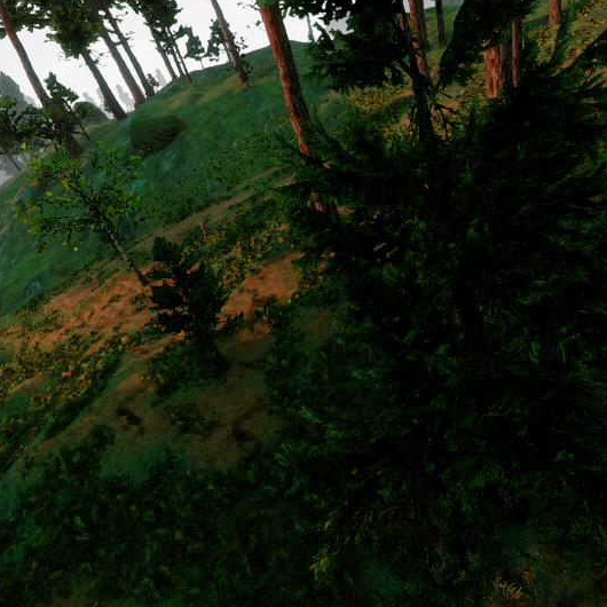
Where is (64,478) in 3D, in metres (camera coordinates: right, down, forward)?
(-5.37, 3.93, 8.90)

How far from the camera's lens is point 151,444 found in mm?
8634

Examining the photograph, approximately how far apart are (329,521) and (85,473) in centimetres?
804

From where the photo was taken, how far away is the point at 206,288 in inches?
328

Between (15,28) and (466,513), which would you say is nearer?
(466,513)

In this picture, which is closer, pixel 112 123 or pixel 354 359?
pixel 354 359

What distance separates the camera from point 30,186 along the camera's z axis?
161 feet

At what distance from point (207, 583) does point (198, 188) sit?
3278cm

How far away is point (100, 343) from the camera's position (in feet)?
53.8

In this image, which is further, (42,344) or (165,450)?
(42,344)

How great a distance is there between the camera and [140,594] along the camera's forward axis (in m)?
6.59

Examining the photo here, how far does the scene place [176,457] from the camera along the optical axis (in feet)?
26.3

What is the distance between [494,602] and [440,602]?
620mm

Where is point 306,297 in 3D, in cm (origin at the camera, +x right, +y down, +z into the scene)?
(11, -21, 1032)

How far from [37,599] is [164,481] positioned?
299cm

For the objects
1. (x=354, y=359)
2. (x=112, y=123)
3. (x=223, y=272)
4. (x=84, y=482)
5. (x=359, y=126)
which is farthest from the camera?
(x=112, y=123)

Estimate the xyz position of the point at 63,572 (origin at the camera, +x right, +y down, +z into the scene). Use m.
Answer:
(-4.62, 5.19, 7.72)

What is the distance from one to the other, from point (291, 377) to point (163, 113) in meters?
47.1

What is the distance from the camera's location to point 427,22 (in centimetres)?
4351

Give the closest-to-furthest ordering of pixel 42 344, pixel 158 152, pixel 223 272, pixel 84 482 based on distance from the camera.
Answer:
pixel 84 482
pixel 223 272
pixel 42 344
pixel 158 152

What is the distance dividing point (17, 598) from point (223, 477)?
4.85 metres

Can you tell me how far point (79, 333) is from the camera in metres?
18.9

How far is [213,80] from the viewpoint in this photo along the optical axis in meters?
50.3
